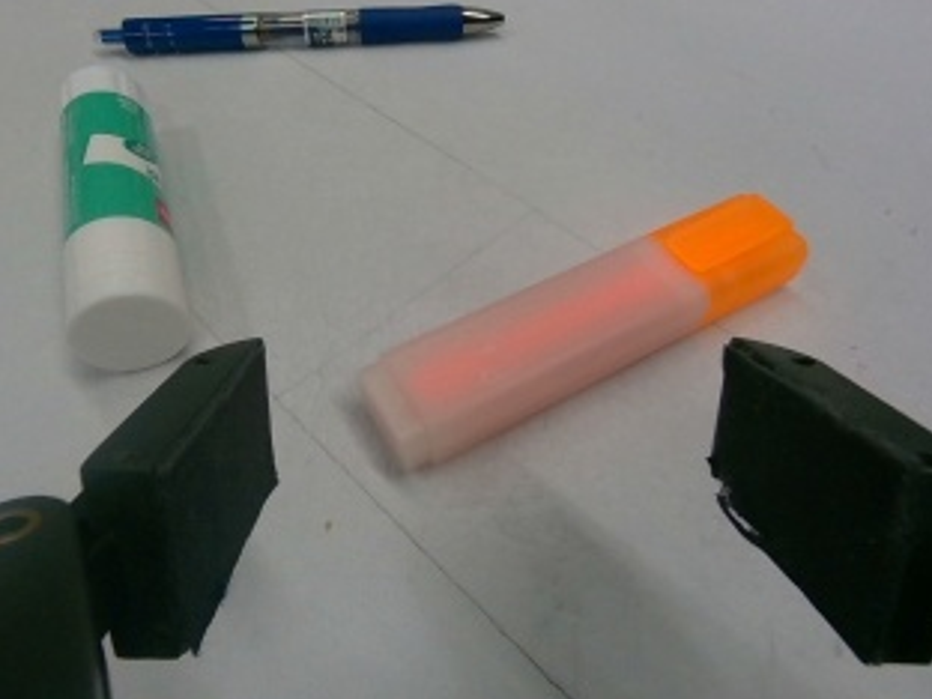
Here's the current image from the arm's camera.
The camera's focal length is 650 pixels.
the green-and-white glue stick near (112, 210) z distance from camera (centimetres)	15.1
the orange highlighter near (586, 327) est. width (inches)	1.0
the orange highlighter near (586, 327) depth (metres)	0.145
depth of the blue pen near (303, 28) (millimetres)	237
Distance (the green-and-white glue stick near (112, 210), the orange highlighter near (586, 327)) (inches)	4.4
